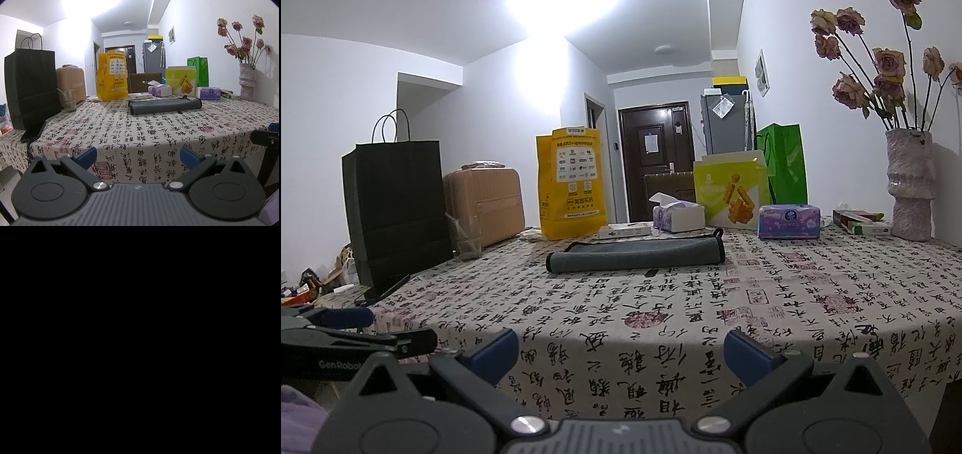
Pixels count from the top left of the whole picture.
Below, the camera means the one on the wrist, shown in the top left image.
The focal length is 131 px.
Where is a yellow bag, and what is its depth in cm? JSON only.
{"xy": [112, 76], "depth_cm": 74.7}
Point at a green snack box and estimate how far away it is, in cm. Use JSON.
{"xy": [180, 83], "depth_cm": 81.4}
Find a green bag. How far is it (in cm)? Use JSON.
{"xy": [199, 71], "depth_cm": 79.0}
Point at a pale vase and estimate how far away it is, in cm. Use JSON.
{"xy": [247, 81], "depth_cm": 59.0}
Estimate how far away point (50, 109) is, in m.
0.515
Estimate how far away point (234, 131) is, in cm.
27.8
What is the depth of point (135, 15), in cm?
291.5
